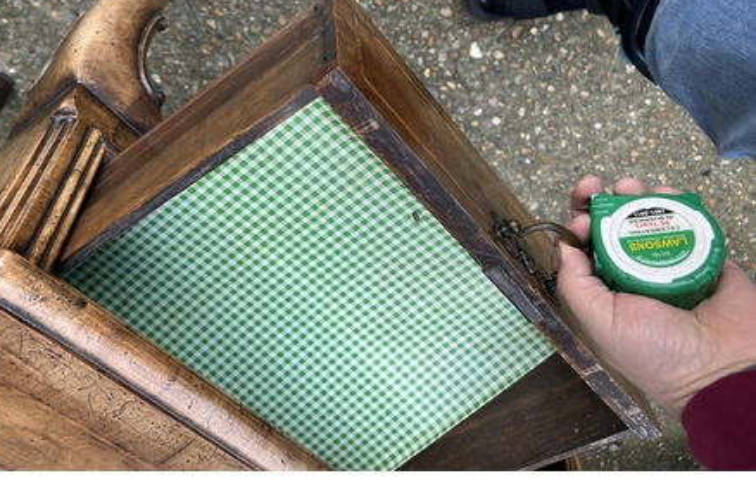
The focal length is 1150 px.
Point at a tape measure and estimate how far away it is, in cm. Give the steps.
Pixel: (656, 245)
Edge pixels: (591, 218), (722, 270)
Apparent span = sqrt((722 - 591)^2 + (270 - 218)^2) = 141 px
Physical span: about 8.7 cm
Depth = focal length * physical span / apparent span = 1150 * 8.7 / 141 = 71.0 cm
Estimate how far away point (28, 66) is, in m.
1.123
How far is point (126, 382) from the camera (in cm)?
59.7
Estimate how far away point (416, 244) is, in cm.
68.1
